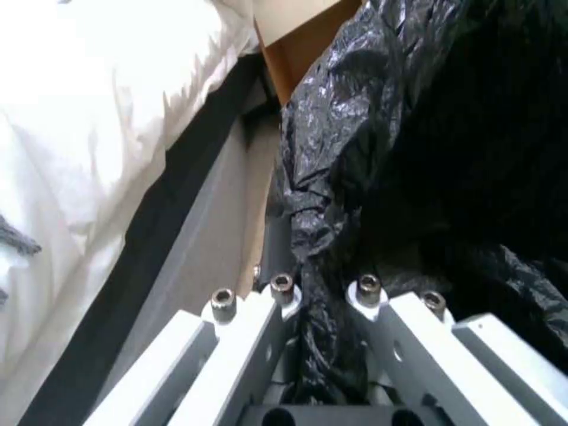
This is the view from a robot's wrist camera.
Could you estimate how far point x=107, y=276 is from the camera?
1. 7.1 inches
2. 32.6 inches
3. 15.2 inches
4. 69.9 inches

3

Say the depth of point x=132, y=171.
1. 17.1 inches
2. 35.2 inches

1

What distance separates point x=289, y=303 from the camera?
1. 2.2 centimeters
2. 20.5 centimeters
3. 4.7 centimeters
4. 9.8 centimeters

4

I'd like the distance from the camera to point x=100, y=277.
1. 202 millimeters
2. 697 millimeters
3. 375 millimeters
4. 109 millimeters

3

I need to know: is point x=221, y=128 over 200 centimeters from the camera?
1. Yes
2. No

2

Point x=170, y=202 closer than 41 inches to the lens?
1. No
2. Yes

2

